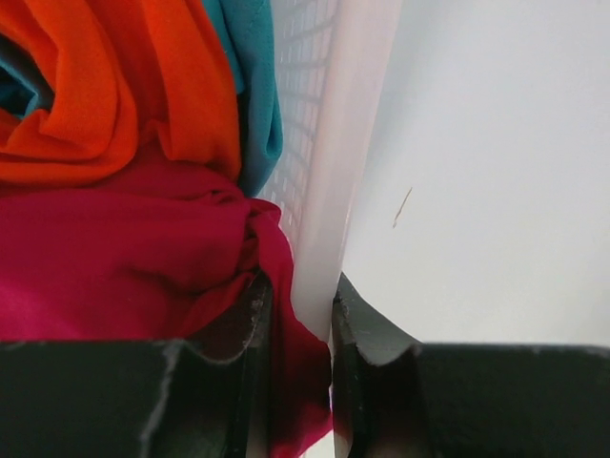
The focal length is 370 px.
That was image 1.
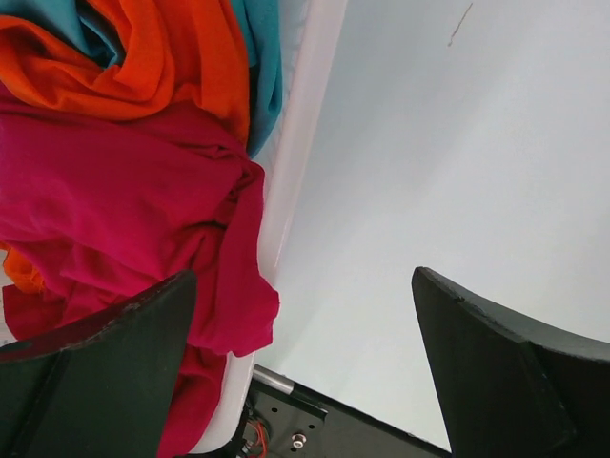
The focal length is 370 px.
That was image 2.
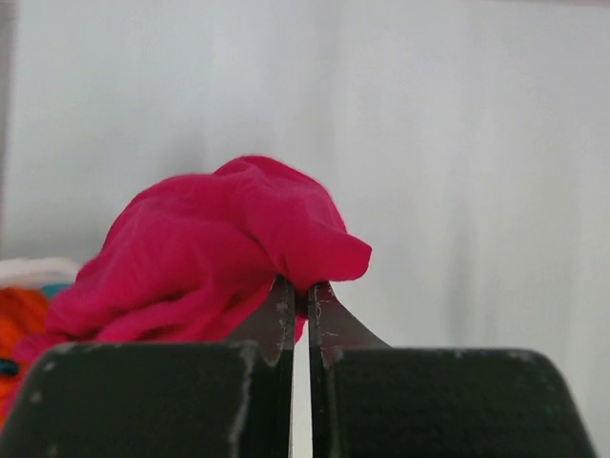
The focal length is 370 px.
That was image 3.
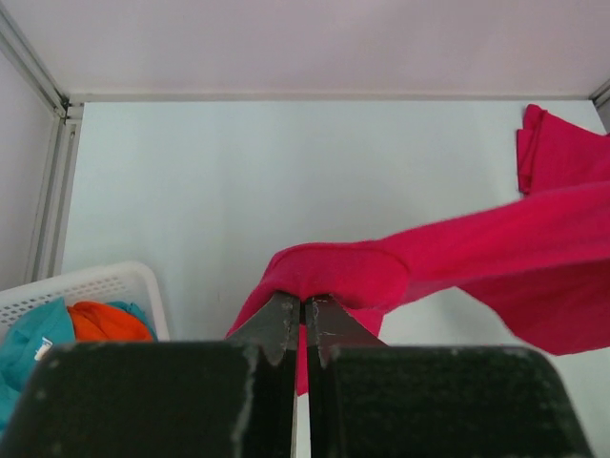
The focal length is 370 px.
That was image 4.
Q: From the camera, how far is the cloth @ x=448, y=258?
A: The depth is 4.8 inches.
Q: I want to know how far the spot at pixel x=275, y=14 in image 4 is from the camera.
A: The camera is 23.6 inches from the spot at pixel x=275, y=14 in image 4.
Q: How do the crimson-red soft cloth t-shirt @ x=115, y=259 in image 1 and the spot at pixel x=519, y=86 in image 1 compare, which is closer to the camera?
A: The crimson-red soft cloth t-shirt @ x=115, y=259 in image 1.
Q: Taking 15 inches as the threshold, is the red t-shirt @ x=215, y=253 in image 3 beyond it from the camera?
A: Nope.
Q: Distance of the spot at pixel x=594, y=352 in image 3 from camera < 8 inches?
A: Nope.
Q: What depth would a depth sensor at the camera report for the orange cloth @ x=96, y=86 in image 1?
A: About 5.1 inches from the camera.
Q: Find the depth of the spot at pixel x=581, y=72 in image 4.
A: Maybe 31.6 inches.
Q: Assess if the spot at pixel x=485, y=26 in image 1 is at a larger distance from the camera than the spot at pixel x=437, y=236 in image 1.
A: Nope.
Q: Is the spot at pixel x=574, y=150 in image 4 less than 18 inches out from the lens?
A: Nope.
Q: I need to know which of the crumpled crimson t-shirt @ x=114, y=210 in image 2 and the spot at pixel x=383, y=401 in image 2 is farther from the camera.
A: That would be the spot at pixel x=383, y=401 in image 2.
